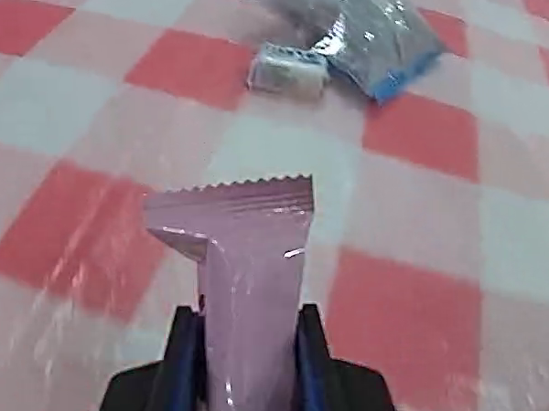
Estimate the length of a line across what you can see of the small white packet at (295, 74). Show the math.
True span ~ 3.6 cm
Edge pixels: (251, 64), (327, 82)
Apparent span = sqrt((327 - 251)**2 + (82 - 64)**2) = 78 px
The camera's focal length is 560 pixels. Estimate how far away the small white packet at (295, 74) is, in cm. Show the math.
Depth = focal length * true span / apparent span = 560 * 3.6 / 78 = 25.8 cm
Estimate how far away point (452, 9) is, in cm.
36.5
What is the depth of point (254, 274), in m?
0.112
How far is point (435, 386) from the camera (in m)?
0.163
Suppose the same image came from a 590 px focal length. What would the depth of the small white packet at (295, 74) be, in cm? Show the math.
Depth = focal length * true span / apparent span = 590 * 3.6 / 78 = 27.2 cm
